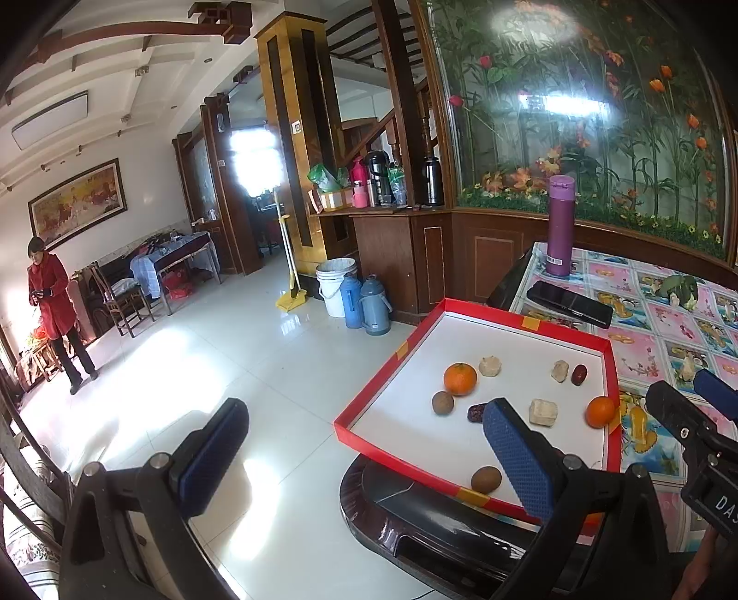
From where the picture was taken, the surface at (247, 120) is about 330.4 cm away.
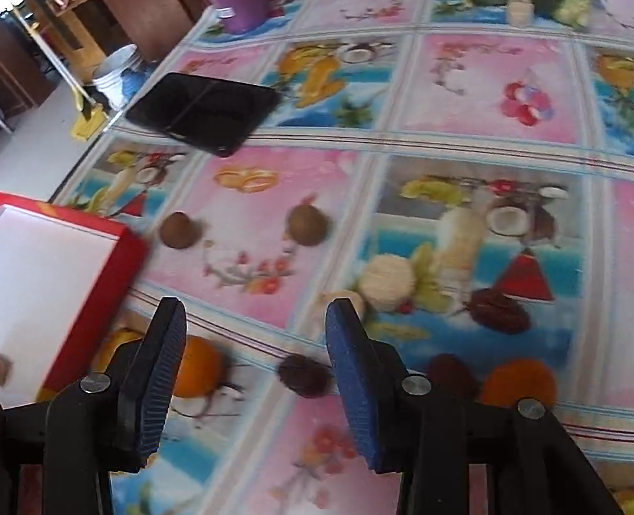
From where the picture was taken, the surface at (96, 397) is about 7.0 cm away.
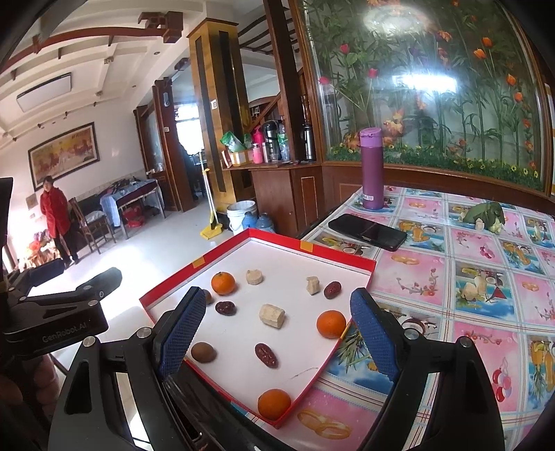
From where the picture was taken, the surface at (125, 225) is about 322.1 cm away.
